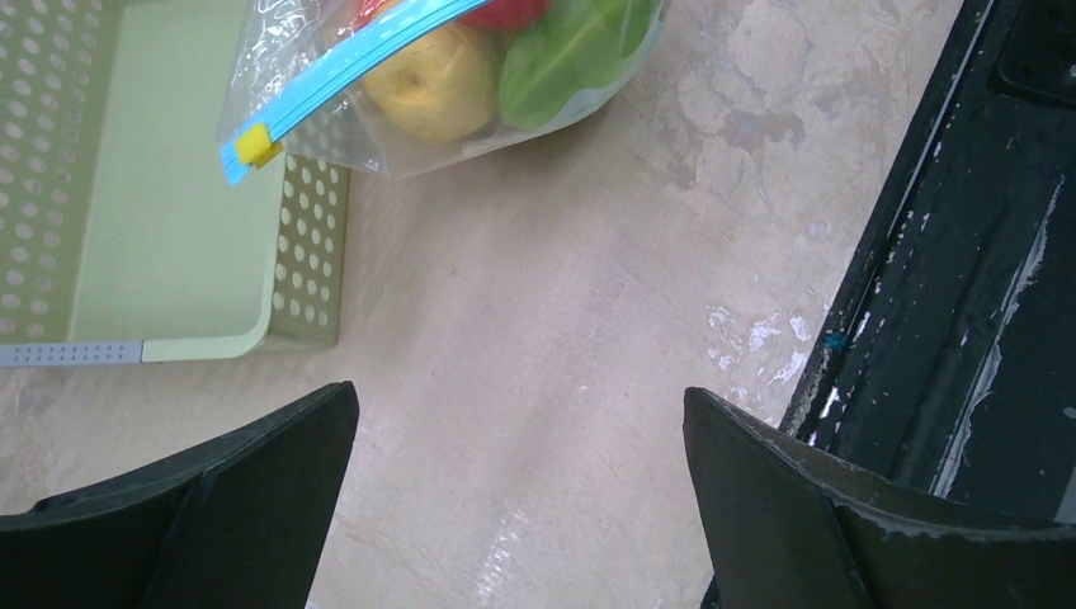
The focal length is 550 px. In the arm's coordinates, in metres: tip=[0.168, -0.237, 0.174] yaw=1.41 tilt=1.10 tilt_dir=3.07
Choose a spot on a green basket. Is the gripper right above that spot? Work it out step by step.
Green basket: pixel (166, 267)
Going straight down, the gripper lands at: (579, 424)
Offset right in the image ≈ -0.272 m
Offset up in the image ≈ 0.101 m
Image right, in the arm's axes = (cos(yaw), sin(yaw)) = (cos(1.41), sin(1.41)) = (0.160, 0.987)
Image up, in the arm's axes = (-sin(yaw), cos(yaw)) = (-0.987, 0.160)
Move = offset right × image right + offset up × image up = -0.272 × (0.160, 0.987) + 0.101 × (-0.987, 0.160) = (-0.143, -0.252) m
Goal = tip + move = (0.168, -0.237) + (-0.143, -0.252) = (0.025, -0.489) m
Distance to move = √((-0.143)² + (-0.252)²) = 0.290 m
Lined up (within 0.02 m)? 0.290 ≥ 0.02, so no
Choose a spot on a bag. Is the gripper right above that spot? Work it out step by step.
Bag: pixel (393, 88)
Going straight down, the gripper lands at: (579, 424)
Offset right in the image ≈ -0.068 m
Offset up in the image ≈ 0.138 m
Image right, in the arm's axes = (cos(yaw), sin(yaw)) = (cos(1.41), sin(1.41)) = (0.160, 0.987)
Image up, in the arm's axes = (-sin(yaw), cos(yaw)) = (-0.987, 0.160)
Move = offset right × image right + offset up × image up = -0.068 × (0.160, 0.987) + 0.138 × (-0.987, 0.160) = (-0.147, -0.045) m
Goal = tip + move = (0.168, -0.237) + (-0.147, -0.045) = (0.021, -0.282) m
Distance to move = √((-0.147)² + (-0.045)²) = 0.154 m
Lined up (within 0.02 m)? 0.154 ≥ 0.02, so no
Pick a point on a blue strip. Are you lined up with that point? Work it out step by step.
Blue strip: pixel (349, 64)
Going straight down, the gripper lands at: (579, 424)
Offset right in the image ≈ -0.056 m
Offset up in the image ≈ 0.105 m
Image right, in the arm's axes = (cos(yaw), sin(yaw)) = (cos(1.41), sin(1.41)) = (0.160, 0.987)
Image up, in the arm's axes = (-sin(yaw), cos(yaw)) = (-0.987, 0.160)
Move = offset right × image right + offset up × image up = -0.056 × (0.160, 0.987) + 0.105 × (-0.987, 0.160) = (-0.113, -0.038) m
Goal = tip + move = (0.168, -0.237) + (-0.113, -0.038) = (0.055, -0.275) m
Distance to move = √((-0.113)² + (-0.038)²) = 0.119 m
Lined up (within 0.02 m)? 0.119 ≥ 0.02, so no
